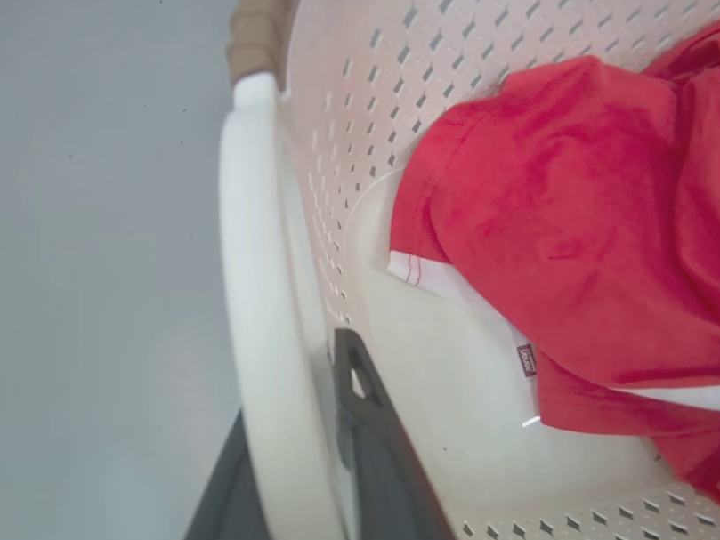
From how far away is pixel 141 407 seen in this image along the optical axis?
0.851 ft

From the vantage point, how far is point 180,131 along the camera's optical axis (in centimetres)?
37.3

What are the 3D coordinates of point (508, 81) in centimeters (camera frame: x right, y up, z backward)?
(6.2, 7.9, -19.6)

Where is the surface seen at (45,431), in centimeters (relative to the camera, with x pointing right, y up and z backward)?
(-21.2, -10.8, -26.9)

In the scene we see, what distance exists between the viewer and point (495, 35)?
0.177 m

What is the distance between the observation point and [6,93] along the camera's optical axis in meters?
0.393

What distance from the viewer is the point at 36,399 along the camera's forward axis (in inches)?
10.85

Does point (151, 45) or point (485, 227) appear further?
point (151, 45)

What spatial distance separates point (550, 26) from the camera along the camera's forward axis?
179 mm

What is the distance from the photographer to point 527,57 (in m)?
0.191

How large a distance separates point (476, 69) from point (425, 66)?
0.082ft

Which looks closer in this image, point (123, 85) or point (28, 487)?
point (28, 487)

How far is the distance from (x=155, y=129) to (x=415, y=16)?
0.292 m

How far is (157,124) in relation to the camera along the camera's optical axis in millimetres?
376

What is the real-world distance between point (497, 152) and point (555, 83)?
0.115 feet

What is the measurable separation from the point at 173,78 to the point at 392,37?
12.52 inches

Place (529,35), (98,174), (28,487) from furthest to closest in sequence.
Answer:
(98,174) > (28,487) > (529,35)

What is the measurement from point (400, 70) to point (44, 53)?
0.408 meters

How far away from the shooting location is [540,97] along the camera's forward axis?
0.645ft

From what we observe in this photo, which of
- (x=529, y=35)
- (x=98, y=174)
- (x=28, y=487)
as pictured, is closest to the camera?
(x=529, y=35)

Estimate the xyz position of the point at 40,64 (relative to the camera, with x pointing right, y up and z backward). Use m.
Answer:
(-0.299, 0.194, -0.400)

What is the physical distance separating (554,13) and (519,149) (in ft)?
0.165

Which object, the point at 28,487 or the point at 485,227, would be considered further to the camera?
the point at 28,487
